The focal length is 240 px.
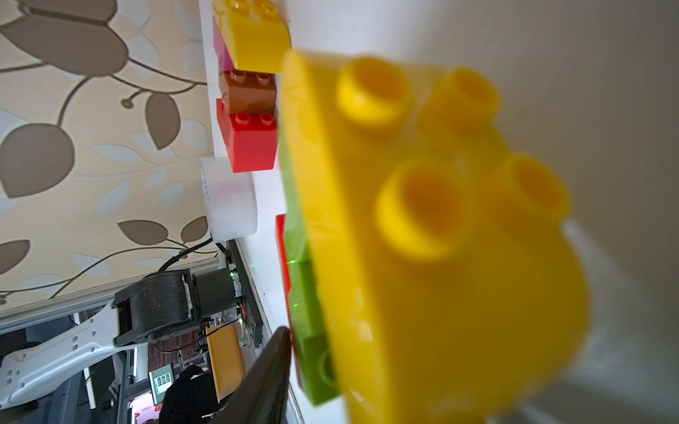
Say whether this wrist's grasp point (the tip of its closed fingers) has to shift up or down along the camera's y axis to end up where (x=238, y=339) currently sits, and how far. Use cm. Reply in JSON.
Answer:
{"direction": "down", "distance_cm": 17.0}

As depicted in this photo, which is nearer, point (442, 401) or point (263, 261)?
point (442, 401)

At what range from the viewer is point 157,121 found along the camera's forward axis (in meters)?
0.47

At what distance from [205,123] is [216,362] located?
453mm

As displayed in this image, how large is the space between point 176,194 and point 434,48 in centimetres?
65.8

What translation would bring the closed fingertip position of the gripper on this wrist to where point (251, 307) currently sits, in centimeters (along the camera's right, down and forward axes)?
(-13.1, 7.9, 23.6)

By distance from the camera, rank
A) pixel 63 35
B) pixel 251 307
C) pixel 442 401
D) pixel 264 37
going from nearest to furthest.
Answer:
1. pixel 442 401
2. pixel 264 37
3. pixel 251 307
4. pixel 63 35

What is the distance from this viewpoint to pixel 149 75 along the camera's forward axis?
1.426 ft

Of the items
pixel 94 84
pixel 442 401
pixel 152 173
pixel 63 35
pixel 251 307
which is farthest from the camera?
pixel 152 173

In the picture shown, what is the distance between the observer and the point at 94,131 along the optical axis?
43.3 centimetres

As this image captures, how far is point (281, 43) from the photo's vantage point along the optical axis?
136 millimetres

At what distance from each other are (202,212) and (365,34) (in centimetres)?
66.4

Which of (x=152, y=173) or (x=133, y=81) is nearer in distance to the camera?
(x=133, y=81)

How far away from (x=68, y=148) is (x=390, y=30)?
624mm

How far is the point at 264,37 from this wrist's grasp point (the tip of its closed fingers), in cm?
15.3

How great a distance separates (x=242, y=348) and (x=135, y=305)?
0.18 m

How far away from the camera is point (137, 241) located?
1.877ft

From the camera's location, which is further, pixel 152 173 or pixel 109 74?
pixel 152 173

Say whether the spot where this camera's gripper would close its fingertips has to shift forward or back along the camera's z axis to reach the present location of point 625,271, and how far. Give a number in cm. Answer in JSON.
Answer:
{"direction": "back", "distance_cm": 5.4}

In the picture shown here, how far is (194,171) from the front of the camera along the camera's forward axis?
558 mm

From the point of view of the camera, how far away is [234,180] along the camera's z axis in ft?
0.89

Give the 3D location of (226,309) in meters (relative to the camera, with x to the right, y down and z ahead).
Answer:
(-0.202, 0.161, 0.401)

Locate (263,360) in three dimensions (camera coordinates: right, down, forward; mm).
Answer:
(-26, 45, 75)

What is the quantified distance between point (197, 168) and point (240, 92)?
1.595ft

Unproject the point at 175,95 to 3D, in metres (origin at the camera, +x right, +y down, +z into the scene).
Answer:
(-0.336, -0.208, 0.469)

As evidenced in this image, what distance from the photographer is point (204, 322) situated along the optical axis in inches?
15.10

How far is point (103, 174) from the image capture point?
0.47 metres
